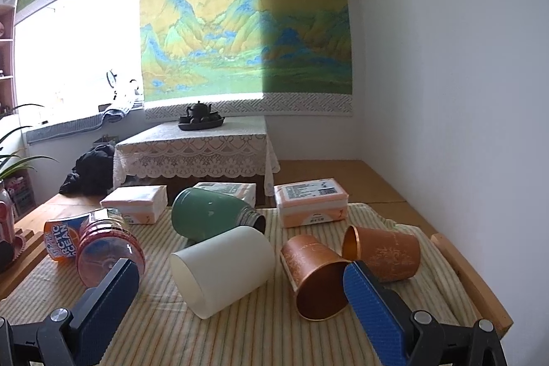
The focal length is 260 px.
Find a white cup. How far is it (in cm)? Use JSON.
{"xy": [214, 272], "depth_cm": 22.7}
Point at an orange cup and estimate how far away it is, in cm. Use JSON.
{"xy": [388, 253], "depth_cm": 23.6}
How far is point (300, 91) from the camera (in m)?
1.594
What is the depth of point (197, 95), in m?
1.654
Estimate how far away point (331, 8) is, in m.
1.338
